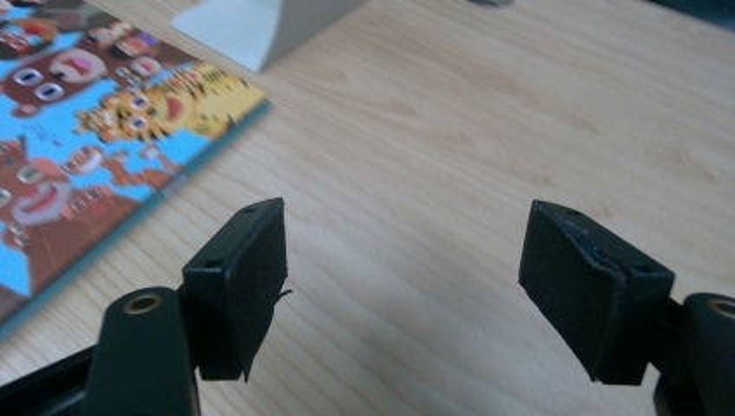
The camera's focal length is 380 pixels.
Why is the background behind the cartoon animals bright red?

The background behind the cartoon animals is actually bright blue, not red.

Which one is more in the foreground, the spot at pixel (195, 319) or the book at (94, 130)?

spot at pixel (195, 319)

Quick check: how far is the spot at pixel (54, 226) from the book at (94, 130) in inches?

2.1

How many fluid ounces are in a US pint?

16 fluid ounces

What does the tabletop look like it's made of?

It looks like light-coloured wood, or a surface with a wood-grain finish.

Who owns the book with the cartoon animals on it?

I can't tell from the photo who owns it.

